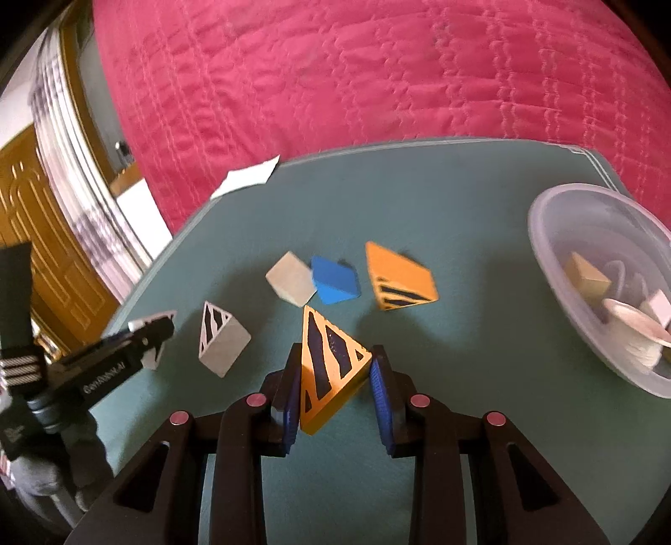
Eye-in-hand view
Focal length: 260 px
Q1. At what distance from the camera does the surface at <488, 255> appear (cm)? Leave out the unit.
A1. 18.6

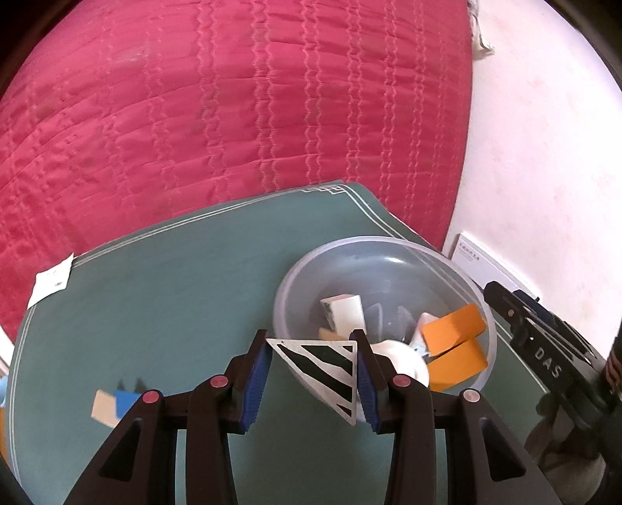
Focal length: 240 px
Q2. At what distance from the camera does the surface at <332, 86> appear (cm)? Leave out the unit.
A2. 37.5

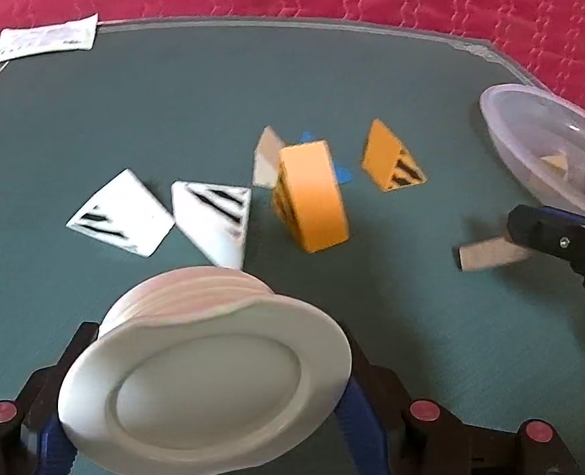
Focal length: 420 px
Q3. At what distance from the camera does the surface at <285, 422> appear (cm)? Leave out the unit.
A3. 9.7

